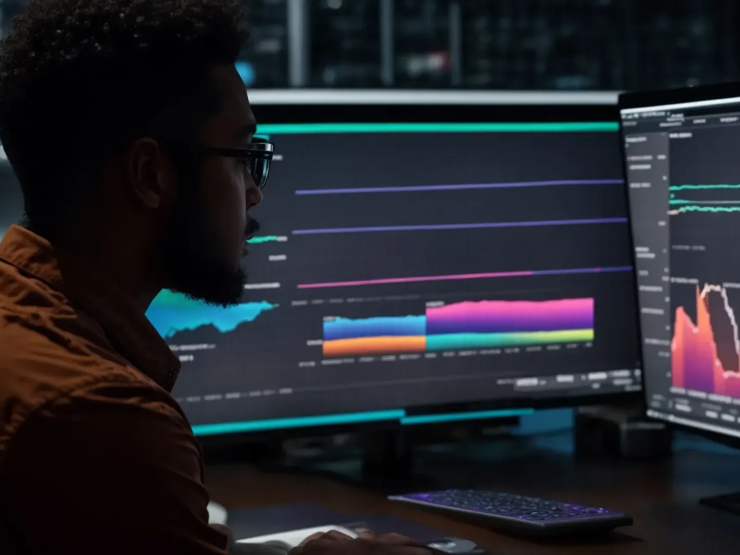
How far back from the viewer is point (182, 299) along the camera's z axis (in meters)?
1.51

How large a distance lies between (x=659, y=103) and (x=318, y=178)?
500mm

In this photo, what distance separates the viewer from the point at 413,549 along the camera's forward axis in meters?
1.03

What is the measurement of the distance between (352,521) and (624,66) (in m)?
2.04

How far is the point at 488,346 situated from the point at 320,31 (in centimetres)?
165

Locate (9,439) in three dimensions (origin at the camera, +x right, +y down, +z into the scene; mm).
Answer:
(-263, 119, 802)

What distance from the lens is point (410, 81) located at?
1.73 metres

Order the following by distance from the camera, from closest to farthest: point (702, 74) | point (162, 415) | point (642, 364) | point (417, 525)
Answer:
point (162, 415)
point (417, 525)
point (642, 364)
point (702, 74)

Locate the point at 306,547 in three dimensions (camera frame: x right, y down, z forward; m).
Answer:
(-0.06, 0.26, 1.03)

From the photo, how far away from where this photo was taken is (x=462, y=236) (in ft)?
5.35

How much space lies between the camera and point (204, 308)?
4.97ft

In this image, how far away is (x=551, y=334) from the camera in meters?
1.66

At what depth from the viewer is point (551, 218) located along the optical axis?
1.67 m

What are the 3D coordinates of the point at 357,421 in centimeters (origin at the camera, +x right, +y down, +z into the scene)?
(-2, 21, 159)

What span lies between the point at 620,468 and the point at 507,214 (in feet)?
1.40

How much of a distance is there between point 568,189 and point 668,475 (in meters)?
0.46

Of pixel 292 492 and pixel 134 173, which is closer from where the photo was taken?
pixel 134 173

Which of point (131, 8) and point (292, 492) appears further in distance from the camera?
point (292, 492)

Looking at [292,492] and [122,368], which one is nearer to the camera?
[122,368]

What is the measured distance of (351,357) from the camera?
1.57 metres

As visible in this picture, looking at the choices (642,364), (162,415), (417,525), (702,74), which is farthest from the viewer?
(702,74)

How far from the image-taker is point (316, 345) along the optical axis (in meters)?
1.56

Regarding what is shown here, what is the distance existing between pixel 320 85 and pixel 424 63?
5.77ft
